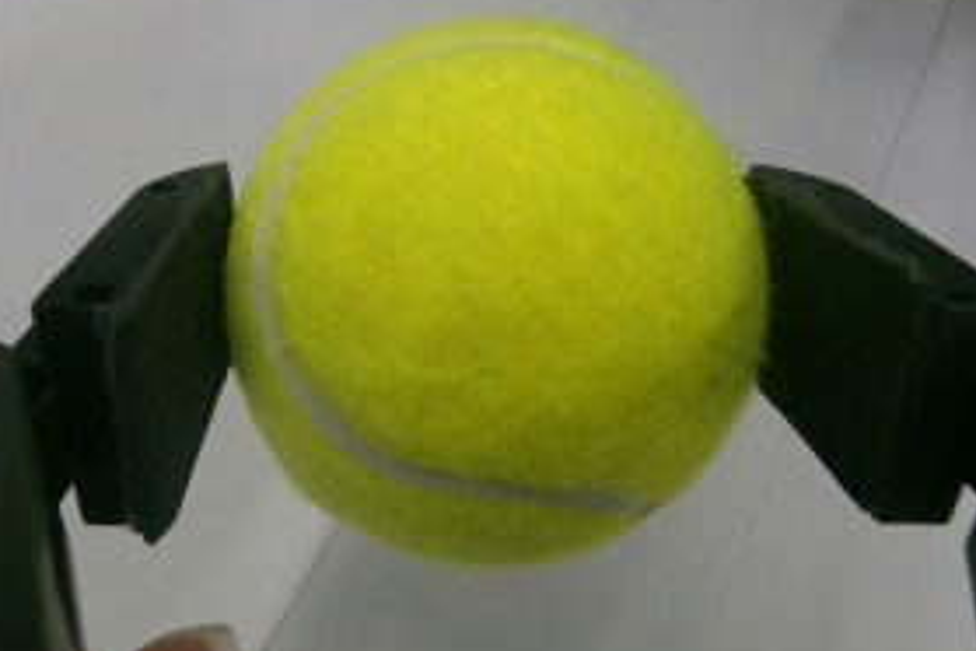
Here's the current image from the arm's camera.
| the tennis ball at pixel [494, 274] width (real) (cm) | 6.6 |
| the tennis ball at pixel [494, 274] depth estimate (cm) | 8.2 |
